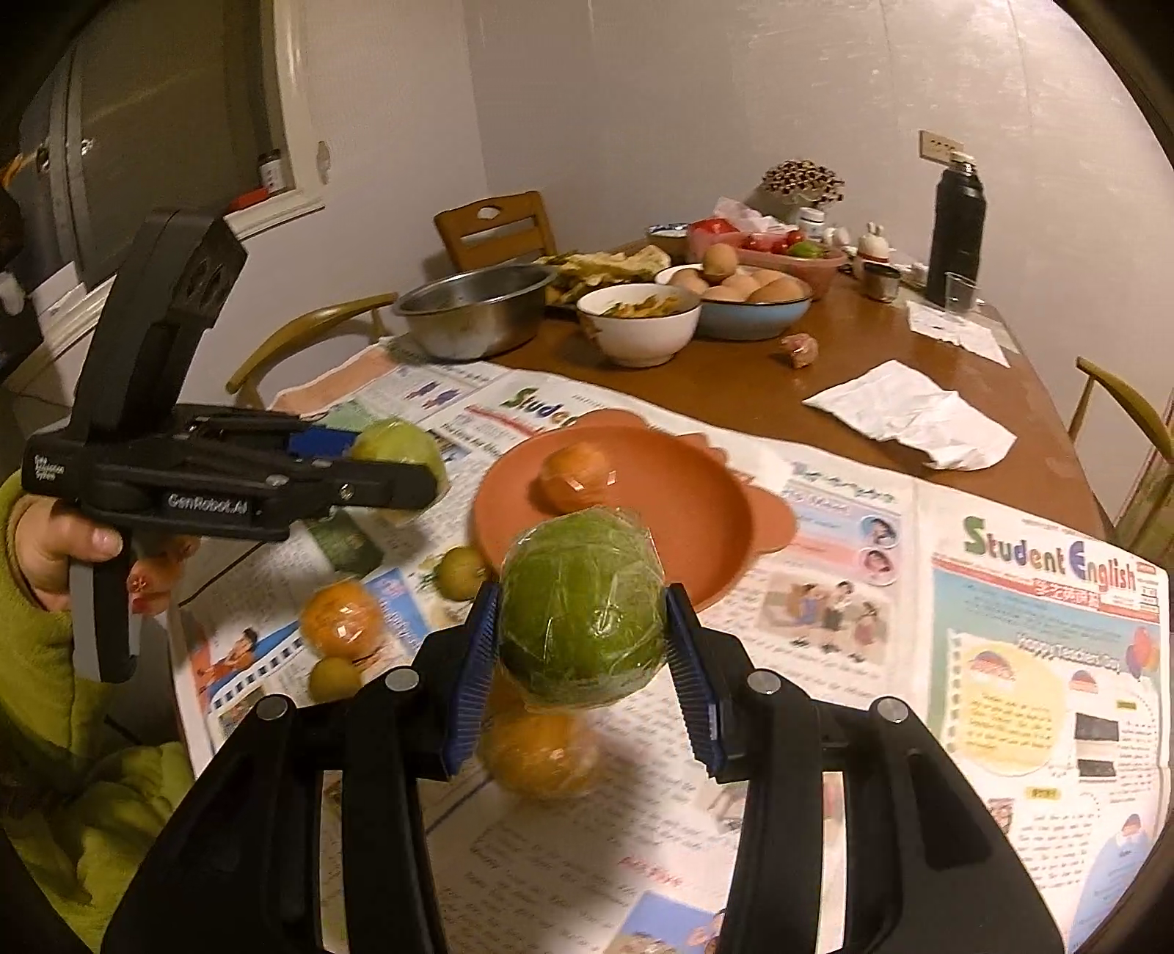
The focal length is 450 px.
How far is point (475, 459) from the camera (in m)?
0.32
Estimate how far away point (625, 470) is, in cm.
27.6
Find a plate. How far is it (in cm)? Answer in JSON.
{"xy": [711, 521], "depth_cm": 23.4}
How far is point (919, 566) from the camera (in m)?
0.20
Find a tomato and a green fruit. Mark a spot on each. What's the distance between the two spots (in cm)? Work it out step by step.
Tomato: at (715, 227), depth ≈ 62.0 cm
Green fruit: at (580, 621), depth ≈ 9.9 cm
Difference across the image ≈ 49.6 cm
Depth difference = 62.0 − 9.9 = 52.1 cm
Total distance = √(difference across the image² + depth difference²) = √(49.6² + 52.1²) = 71.9 cm
